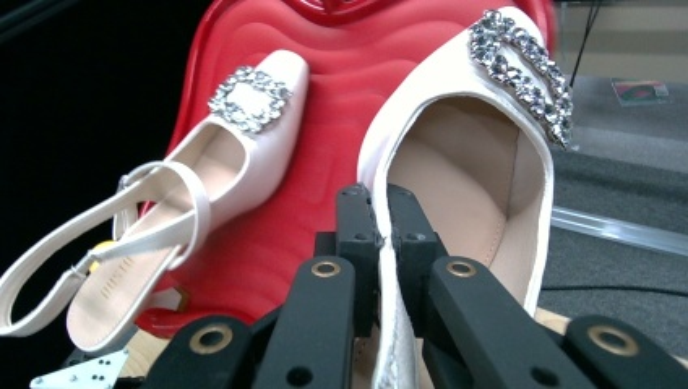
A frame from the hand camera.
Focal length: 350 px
The spot at (240, 222) lies at roughly 268 millimetres from the camera.
The range from the camera to the crystal buckle at (250, 99) is 228 millimetres.
The red wavy top shelf at (325, 122) appears at a camera distance of 248 millimetres.
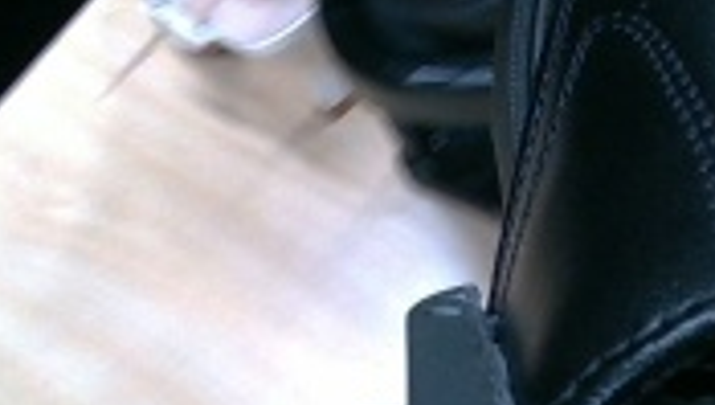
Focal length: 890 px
The spot at (34, 337) lies at roughly 444 millimetres from the camera.
The range from the camera to the spot at (194, 71) is 507 millimetres.
The spot at (443, 386) appears at a camera distance of 87 millimetres.
